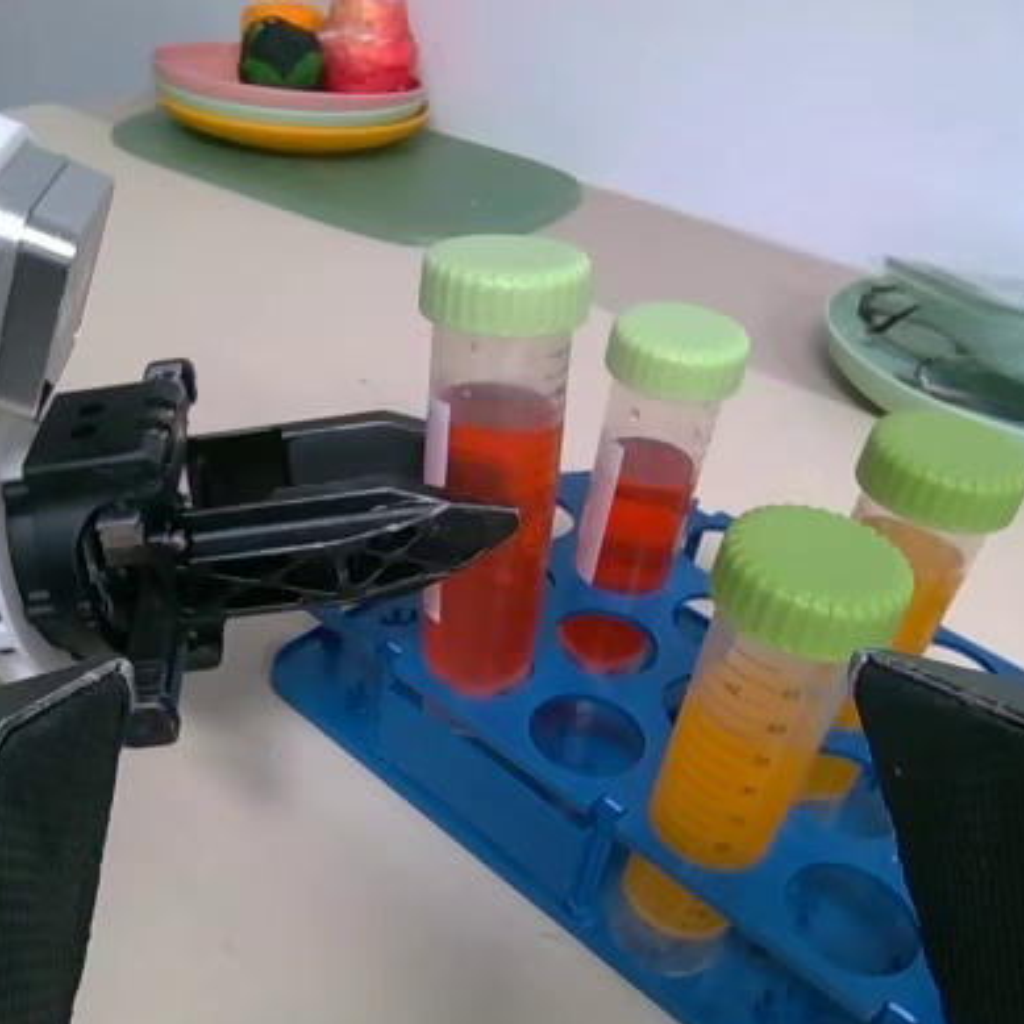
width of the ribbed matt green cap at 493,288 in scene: 33 mm.
